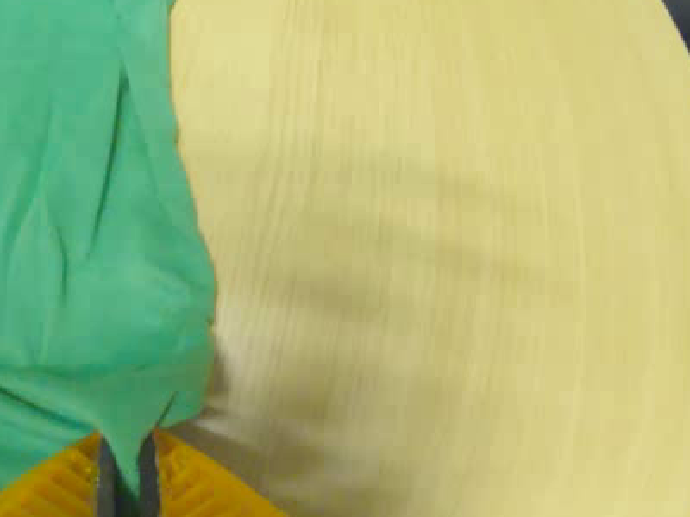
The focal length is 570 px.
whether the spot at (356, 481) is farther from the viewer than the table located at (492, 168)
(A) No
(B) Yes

(A) No

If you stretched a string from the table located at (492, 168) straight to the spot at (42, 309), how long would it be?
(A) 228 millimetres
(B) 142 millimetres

(A) 228 millimetres

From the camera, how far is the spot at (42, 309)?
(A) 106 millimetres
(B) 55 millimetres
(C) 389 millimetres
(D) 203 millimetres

(D) 203 millimetres

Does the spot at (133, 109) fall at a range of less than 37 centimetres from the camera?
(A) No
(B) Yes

(B) Yes

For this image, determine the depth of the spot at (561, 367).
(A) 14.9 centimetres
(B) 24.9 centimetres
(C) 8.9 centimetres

(B) 24.9 centimetres

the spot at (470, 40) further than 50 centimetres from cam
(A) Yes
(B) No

(B) No

